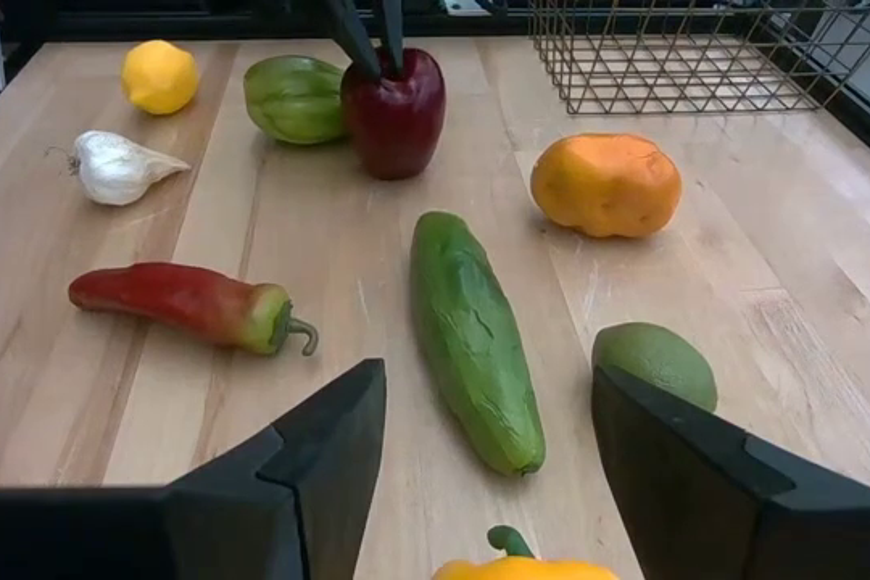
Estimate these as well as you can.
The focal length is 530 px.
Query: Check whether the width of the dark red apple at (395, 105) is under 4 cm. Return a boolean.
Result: false
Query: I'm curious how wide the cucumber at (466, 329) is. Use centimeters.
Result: Best guess: 4.7 cm.
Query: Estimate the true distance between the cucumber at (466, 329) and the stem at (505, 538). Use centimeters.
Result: They're about 9.3 cm apart.
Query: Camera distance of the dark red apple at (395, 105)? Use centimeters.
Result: Depth: 32.4 cm.
